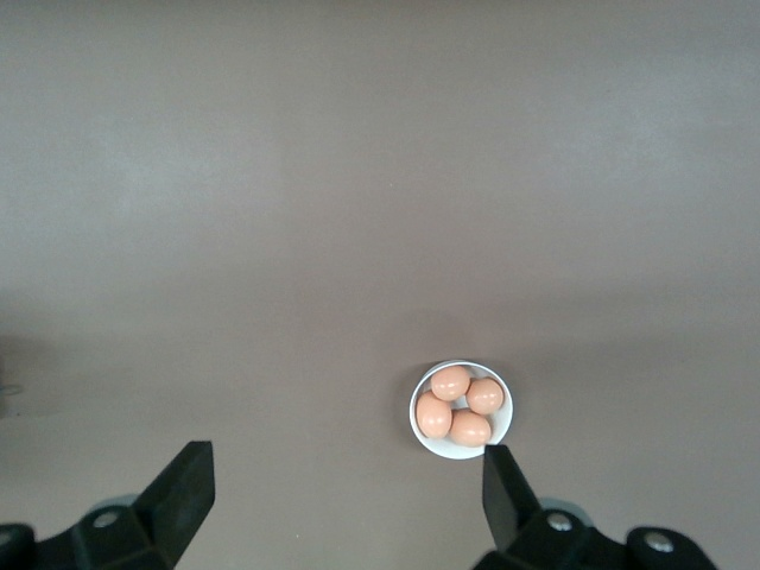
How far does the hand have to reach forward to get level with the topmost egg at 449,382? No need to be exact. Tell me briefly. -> About 34 cm.
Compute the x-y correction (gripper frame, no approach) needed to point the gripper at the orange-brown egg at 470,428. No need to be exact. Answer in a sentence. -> The in-plane displacement from the gripper axis to the orange-brown egg at 470,428 amounts to 11 cm right and 14 cm down.
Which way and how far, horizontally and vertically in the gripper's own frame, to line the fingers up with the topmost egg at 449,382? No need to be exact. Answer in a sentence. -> The in-plane displacement from the gripper axis to the topmost egg at 449,382 amounts to 9 cm right and 9 cm down.
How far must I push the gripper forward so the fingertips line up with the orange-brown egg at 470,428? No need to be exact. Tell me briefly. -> Roughly 34 cm ahead of the tips.
